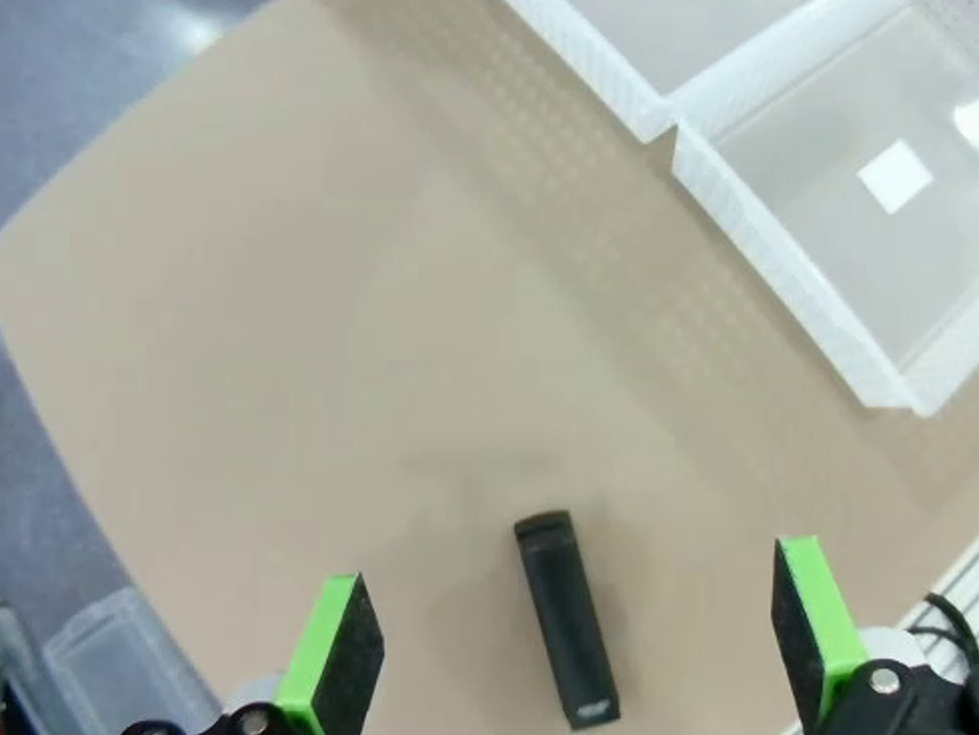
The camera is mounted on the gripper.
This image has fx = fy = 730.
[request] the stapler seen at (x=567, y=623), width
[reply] 3.0 centimeters
